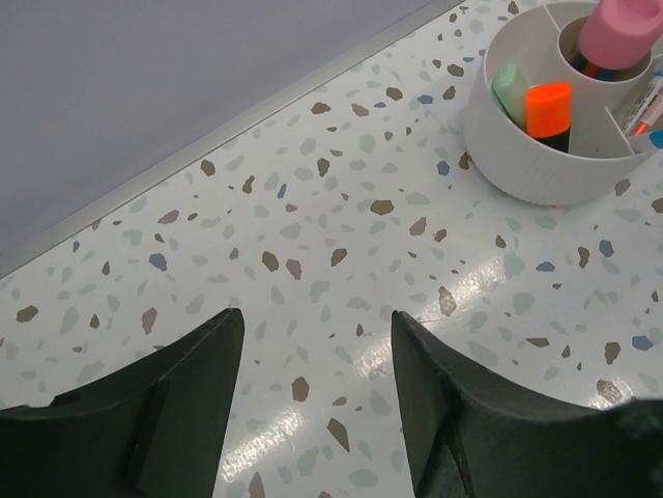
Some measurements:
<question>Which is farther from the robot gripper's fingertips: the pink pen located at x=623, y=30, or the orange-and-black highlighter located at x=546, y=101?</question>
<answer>pink pen</answer>
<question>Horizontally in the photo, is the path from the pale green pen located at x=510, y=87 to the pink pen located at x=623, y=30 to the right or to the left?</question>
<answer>right</answer>
